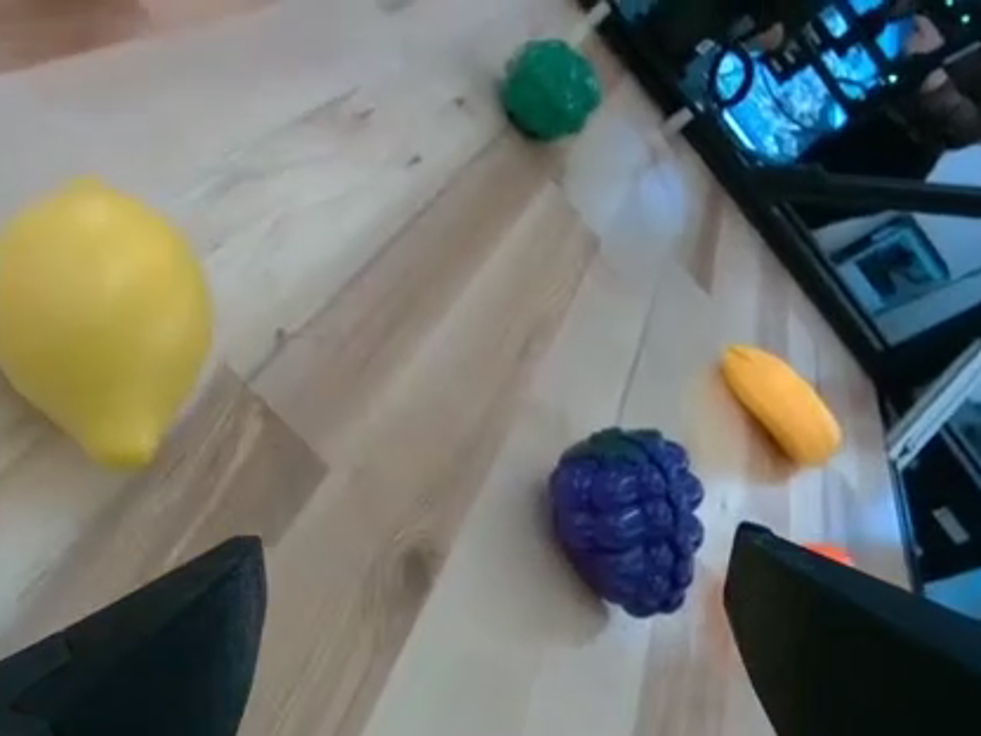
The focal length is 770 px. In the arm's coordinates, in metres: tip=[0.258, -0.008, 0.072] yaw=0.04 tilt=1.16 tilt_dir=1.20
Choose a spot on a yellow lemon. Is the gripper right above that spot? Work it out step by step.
Yellow lemon: at (95, 293)
Spot straight below the gripper: (205, 702)
Error right in the image ≈ -0.054 m
Error up in the image ≈ 0.052 m
Image right, in the arm's axes = (cos(yaw), sin(yaw)) = (cos(0.04), sin(0.04)) = (0.999, 0.040)
Image up, in the arm's axes = (-sin(yaw), cos(yaw)) = (-0.040, 0.999)
Move = error right × image right + error up × image up = -0.054 × (0.999, 0.040) + 0.052 × (-0.040, 0.999) = (-0.056, 0.050) m
Target = tip + move = (0.258, -0.008) + (-0.056, 0.050) = (0.202, 0.042) m
Length of the move = √((-0.056)² + 0.050²) = 0.075 m
Lined up (within 0.02 m)? 0.075 ≥ 0.02, so no
